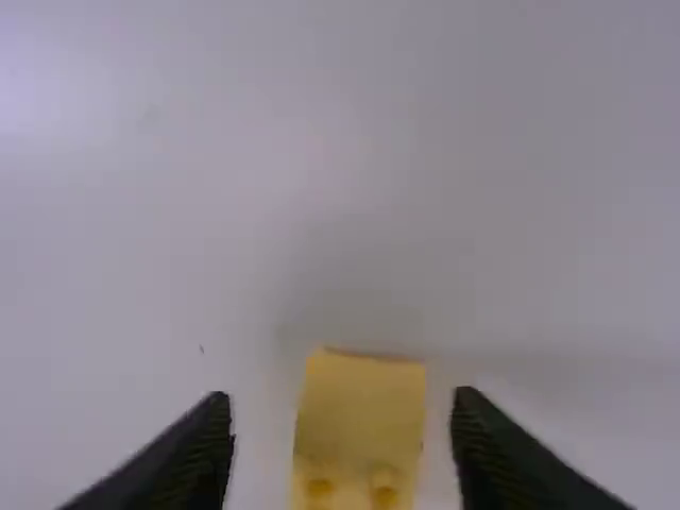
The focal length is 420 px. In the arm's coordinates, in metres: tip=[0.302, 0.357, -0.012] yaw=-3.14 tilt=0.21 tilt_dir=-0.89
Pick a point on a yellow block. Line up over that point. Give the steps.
Yellow block: pixel (361, 415)
Where the gripper would land: (345, 405)
Offset right in the picture ≈ 0.004 m
Offset up in the picture ≈ -0.002 m
Picture right, in the arm's axes = (cos(yaw), sin(yaw)) = (cos(-3.14), sin(-3.14)) = (-1.000, -0.002)
Picture up, in the arm's axes = (-sin(yaw), cos(yaw)) = (0.002, -1.000)
Move = offset right · picture right + offset up · picture up = 0.004 · (-1.000, -0.002) + (-0.002) · (0.002, -1.000) = (-0.004, 0.002) m
Target = tip + move = (0.302, 0.357) + (-0.004, 0.002) = (0.298, 0.359) m
Distance to move = √((-0.004)² + 0.002²) = 0.004 m
Lined up before the move (within 0.02 m)? 0.004 < 0.02, so yes
